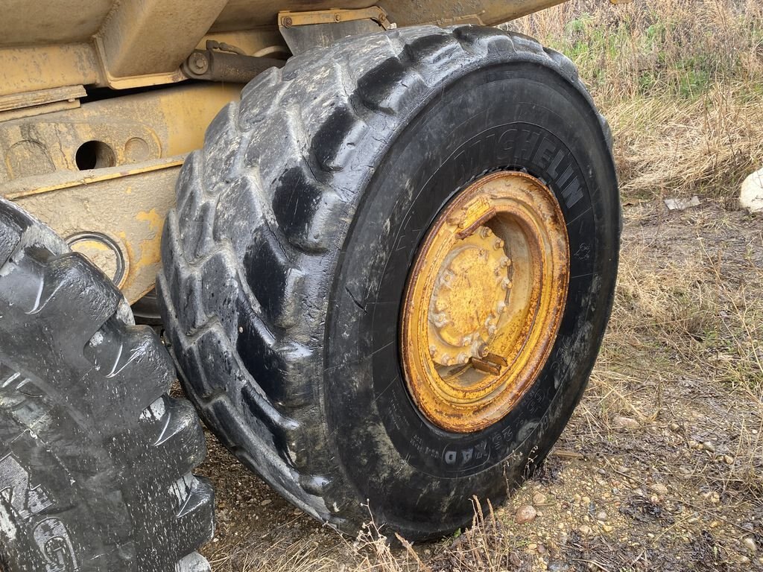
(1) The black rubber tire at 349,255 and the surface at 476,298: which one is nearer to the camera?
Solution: black rubber tire at 349,255
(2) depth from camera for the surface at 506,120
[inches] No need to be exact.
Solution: 133
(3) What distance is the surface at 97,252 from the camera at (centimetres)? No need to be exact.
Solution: 321
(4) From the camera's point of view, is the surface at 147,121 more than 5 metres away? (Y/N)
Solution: N
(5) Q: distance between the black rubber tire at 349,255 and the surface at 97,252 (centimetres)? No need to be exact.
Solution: 77
